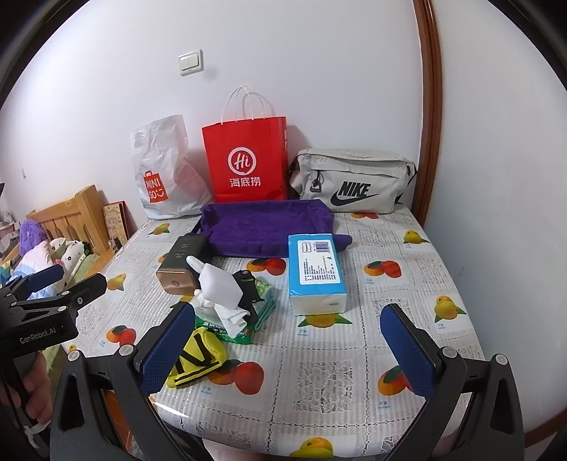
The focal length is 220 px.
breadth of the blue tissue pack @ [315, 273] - 8.7 centimetres
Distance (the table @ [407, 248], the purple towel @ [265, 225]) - 37.5 centimetres
